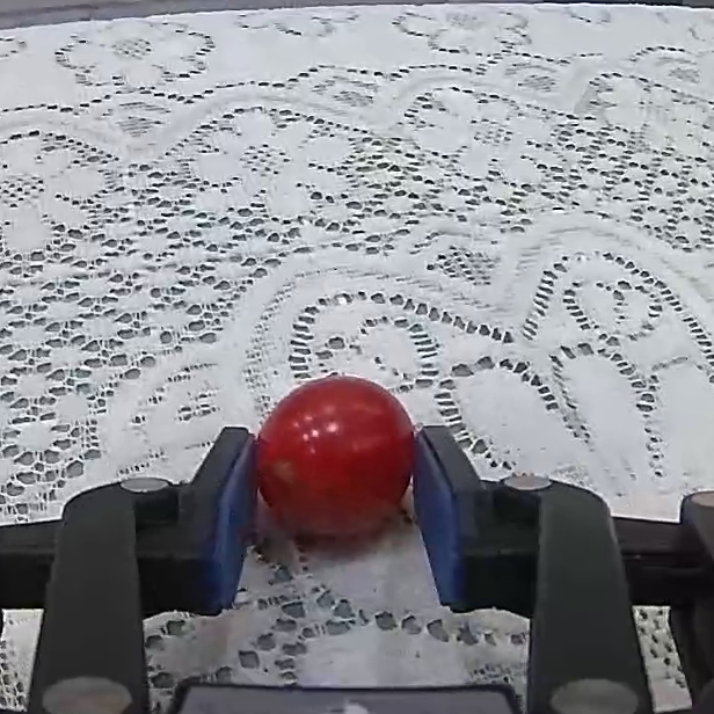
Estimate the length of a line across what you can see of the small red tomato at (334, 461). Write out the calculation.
Actual span ≈ 3.1 cm
Edge pixels: (329, 542), (340, 374)
Span in the image = √((340 − 329)² + (542 − 374)²) = 168 px
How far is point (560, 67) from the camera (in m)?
0.337
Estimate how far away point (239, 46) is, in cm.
32.7
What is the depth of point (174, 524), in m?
0.110
